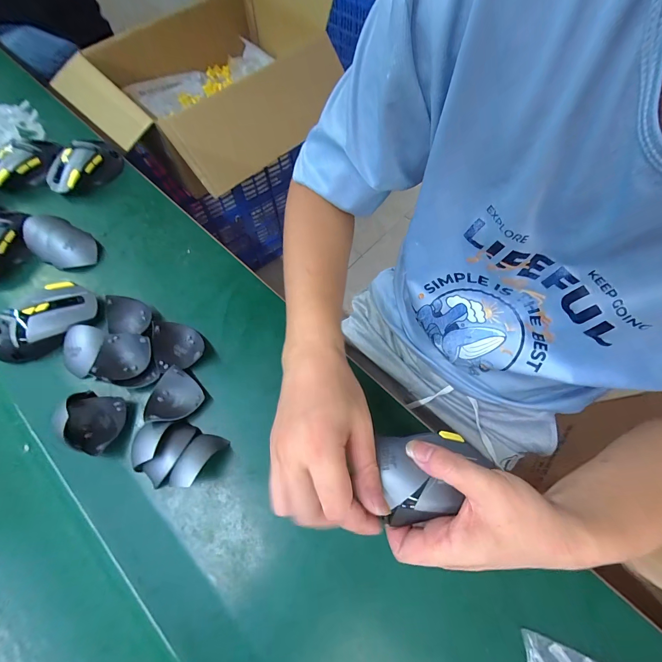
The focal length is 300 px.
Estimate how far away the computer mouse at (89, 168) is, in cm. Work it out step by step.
Edge pixels: (46, 183), (118, 153)
Real size ≈ 12.6 cm
Size in the image = √((118 − 46)² + (183 − 153)²) = 78 px
Distance = focal length × real size / size in the image = 300 × 12.6 / 78 = 48.5 cm
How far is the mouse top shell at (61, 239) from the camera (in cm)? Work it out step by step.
Edge pixels: (22, 225), (98, 261)
Real size ≈ 11.9 cm
Size in the image = √((98 − 22)² + (261 − 225)²) = 84 px
Distance = focal length × real size / size in the image = 300 × 11.9 / 84 = 42.5 cm
